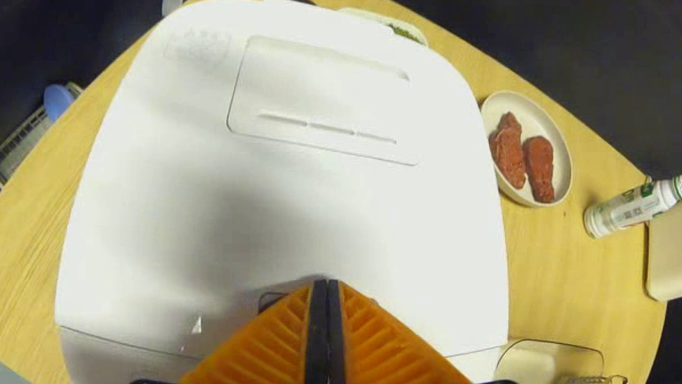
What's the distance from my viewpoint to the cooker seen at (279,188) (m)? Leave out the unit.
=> 0.196
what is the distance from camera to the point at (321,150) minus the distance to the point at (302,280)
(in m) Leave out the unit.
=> 0.036
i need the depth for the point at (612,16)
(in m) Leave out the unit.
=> 0.442
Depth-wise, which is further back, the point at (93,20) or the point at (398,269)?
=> point at (93,20)
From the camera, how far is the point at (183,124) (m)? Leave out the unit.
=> 0.189
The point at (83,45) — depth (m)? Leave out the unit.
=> 0.727
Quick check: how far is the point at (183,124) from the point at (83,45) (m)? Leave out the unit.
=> 0.895
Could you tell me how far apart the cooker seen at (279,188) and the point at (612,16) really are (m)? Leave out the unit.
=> 0.668
